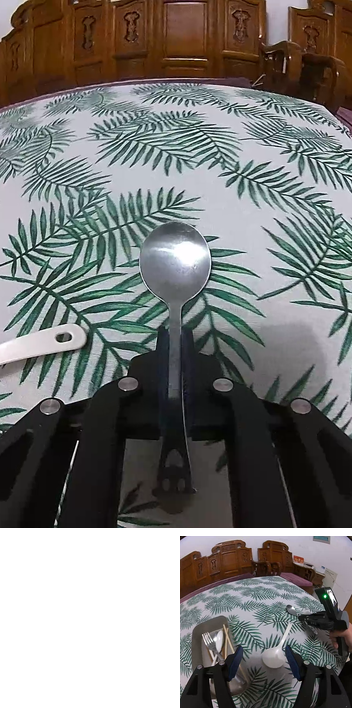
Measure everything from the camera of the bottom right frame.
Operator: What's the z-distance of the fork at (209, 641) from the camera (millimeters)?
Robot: About 188 mm
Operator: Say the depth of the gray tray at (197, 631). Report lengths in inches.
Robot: About 7.3 in
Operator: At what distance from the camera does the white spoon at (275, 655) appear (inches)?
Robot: About 7.7 in
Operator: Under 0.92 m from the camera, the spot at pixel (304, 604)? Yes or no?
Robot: Yes
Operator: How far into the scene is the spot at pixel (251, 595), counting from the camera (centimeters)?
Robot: About 39.9 cm
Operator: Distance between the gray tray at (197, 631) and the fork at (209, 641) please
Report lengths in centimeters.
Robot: About 6.0 cm
